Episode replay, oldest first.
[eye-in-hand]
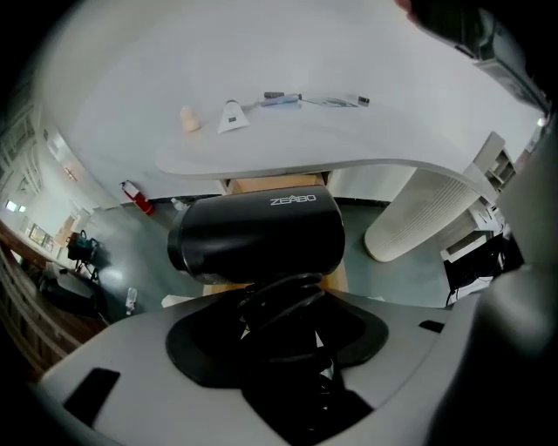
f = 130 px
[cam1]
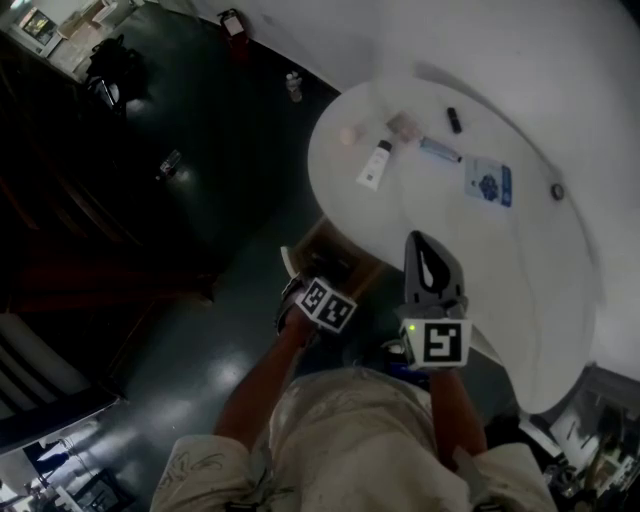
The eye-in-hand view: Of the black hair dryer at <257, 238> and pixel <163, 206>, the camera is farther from pixel <163, 206>.
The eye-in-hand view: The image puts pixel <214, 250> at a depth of 9.4cm.
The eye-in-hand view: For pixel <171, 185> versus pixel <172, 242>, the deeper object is pixel <171, 185>.
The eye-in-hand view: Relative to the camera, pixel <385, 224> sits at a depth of 60.4cm.
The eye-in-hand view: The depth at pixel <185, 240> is 9.4cm.
